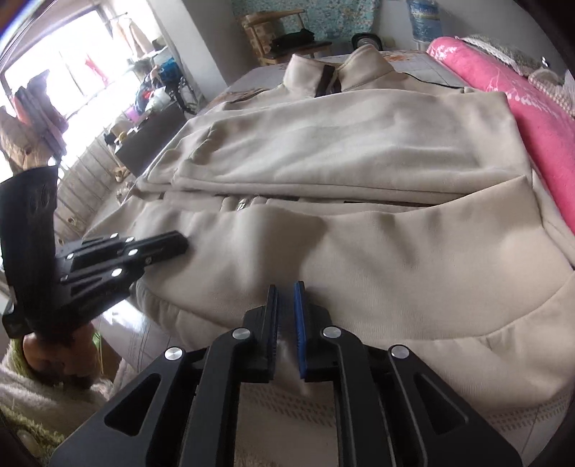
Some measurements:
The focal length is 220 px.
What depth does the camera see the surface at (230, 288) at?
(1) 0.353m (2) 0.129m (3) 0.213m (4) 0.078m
2
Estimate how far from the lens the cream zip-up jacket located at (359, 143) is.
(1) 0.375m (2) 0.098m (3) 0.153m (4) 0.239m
3
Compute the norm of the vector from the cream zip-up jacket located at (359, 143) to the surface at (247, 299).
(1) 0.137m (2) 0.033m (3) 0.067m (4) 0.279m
1
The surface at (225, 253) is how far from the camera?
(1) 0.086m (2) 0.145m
2
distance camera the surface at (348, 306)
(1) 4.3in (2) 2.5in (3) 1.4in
1
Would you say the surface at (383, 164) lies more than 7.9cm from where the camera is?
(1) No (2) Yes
2
